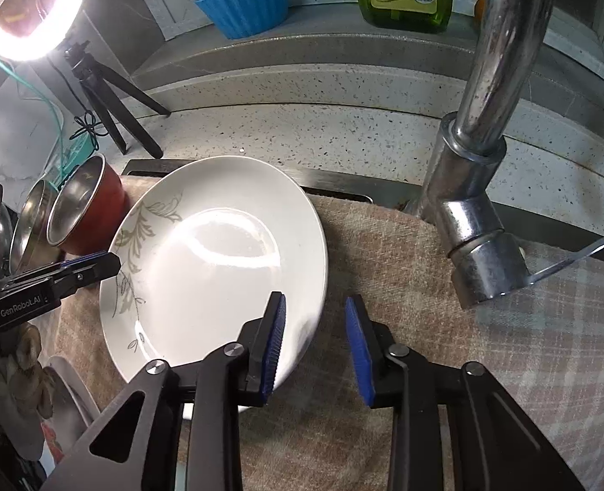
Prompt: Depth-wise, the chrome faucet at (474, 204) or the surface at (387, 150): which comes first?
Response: I'd say the chrome faucet at (474, 204).

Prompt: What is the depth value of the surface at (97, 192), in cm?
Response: The camera is 17.7cm from the surface at (97, 192).

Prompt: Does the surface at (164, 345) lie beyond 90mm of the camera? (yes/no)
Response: yes

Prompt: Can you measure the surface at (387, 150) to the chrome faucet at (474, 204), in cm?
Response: They're about 12.9cm apart.

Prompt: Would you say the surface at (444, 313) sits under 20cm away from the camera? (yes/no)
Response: yes

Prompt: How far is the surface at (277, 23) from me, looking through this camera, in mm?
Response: The depth is 213mm.

